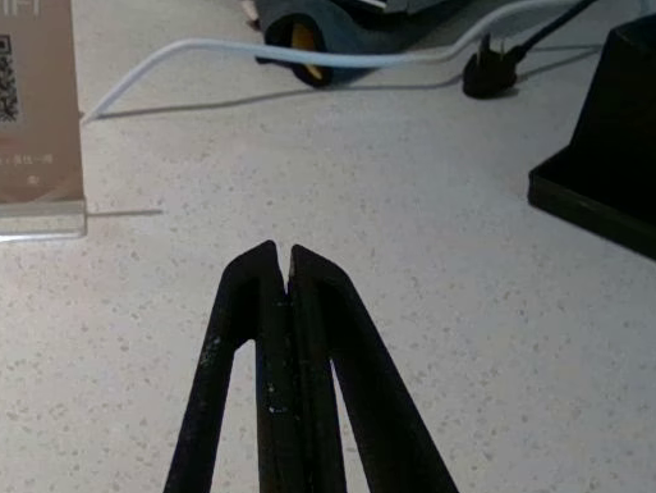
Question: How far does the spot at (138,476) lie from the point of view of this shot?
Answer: approx. 299 mm

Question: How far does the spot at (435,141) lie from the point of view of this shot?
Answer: approx. 536 mm

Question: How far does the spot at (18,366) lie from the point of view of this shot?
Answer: approx. 335 mm

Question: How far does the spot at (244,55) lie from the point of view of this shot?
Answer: approx. 611 mm

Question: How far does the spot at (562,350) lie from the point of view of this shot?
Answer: approx. 391 mm

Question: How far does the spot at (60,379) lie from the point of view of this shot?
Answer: approx. 333 mm

